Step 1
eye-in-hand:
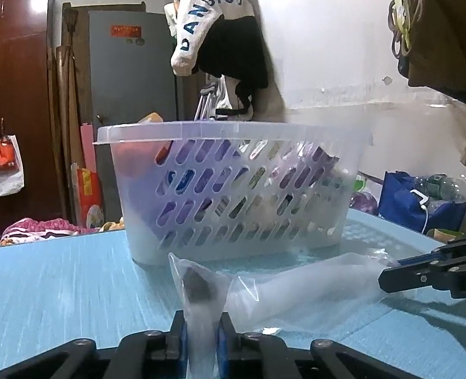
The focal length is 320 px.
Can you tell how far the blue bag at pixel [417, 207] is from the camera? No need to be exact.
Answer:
722mm
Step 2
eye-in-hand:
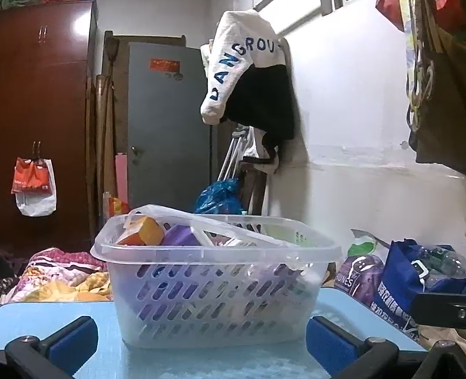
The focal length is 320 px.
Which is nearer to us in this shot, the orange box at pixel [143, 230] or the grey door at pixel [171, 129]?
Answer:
The orange box
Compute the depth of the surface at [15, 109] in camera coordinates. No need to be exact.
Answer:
2052mm
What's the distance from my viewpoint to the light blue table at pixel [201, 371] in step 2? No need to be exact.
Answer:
300mm
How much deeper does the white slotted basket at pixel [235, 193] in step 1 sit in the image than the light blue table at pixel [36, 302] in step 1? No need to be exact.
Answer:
81mm
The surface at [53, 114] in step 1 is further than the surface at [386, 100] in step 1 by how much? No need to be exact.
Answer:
1227mm
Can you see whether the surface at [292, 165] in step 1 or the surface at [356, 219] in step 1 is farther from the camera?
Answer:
The surface at [356, 219] in step 1
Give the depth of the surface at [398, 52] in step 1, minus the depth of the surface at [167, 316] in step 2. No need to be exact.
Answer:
363mm
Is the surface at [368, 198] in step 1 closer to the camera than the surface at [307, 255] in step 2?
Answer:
No
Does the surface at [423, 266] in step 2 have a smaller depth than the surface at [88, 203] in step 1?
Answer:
Yes
